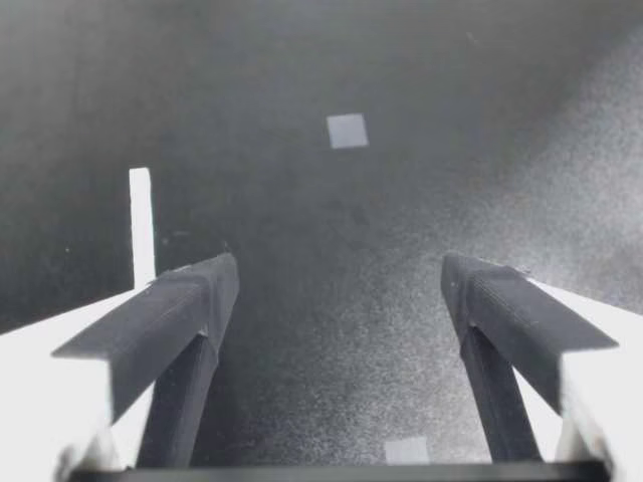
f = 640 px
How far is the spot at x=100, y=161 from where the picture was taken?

31.1cm

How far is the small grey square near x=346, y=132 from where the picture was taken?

32.6cm

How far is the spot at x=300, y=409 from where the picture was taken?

28.1cm

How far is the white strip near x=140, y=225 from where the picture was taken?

30.2cm

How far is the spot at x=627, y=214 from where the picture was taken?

32.2cm

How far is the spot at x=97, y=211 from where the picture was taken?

30.3cm

